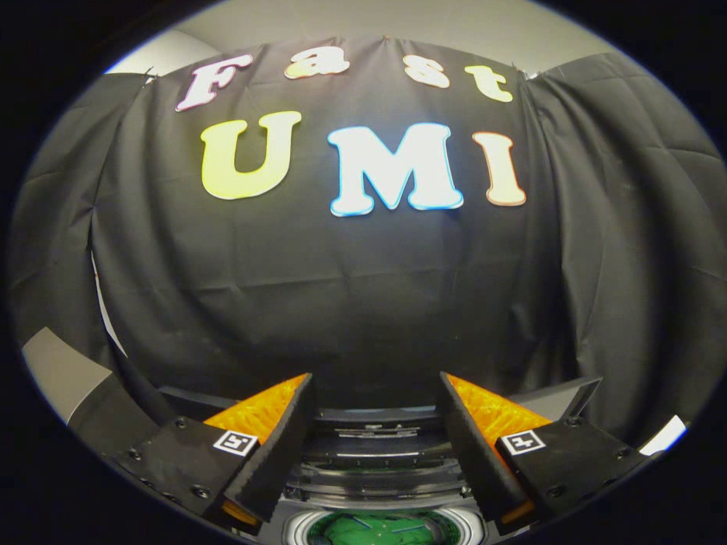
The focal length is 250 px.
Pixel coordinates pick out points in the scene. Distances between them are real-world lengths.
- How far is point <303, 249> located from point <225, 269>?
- 241 millimetres
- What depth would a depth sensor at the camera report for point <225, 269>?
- 648 millimetres
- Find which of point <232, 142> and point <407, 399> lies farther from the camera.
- point <407, 399>
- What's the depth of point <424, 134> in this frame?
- 633 millimetres
